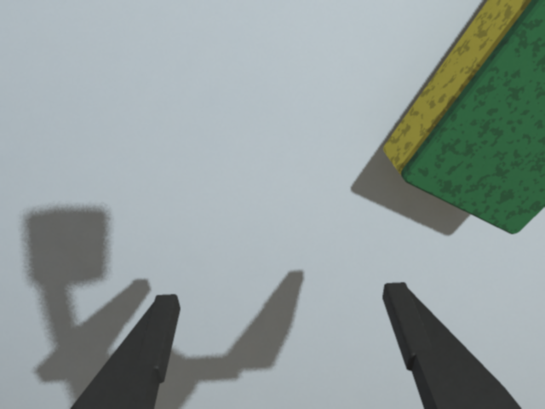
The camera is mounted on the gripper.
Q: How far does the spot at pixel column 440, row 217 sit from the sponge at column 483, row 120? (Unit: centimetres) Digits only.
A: 7.9
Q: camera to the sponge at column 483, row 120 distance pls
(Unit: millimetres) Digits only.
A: 156
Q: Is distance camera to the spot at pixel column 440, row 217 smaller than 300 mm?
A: yes
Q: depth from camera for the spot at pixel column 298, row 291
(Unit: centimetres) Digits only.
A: 24.8
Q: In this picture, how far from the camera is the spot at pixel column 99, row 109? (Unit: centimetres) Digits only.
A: 18.0
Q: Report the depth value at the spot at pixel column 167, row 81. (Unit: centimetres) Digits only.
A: 17.5
